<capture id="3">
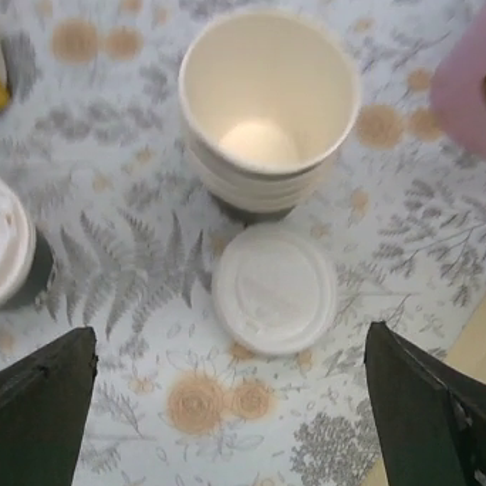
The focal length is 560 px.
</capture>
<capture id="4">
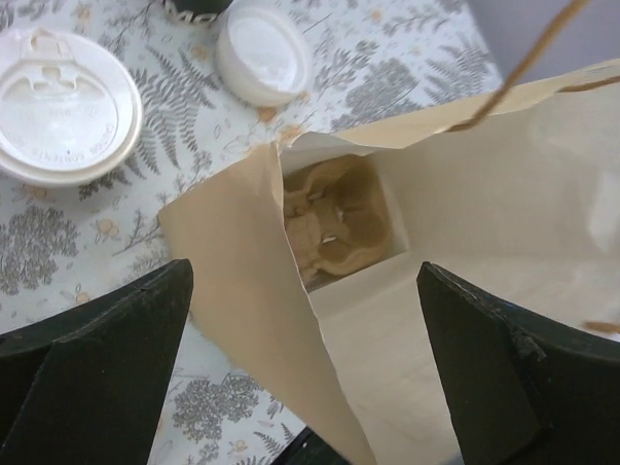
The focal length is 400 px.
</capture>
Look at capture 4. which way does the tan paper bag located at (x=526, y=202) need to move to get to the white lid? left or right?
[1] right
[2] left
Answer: 2
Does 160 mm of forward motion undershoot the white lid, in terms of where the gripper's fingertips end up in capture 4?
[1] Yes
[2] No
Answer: 1
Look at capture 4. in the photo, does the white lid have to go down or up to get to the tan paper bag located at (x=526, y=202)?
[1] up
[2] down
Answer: 2
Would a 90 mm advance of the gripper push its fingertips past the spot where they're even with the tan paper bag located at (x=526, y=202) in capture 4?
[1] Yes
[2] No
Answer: 2
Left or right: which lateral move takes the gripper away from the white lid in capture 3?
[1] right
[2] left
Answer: 2
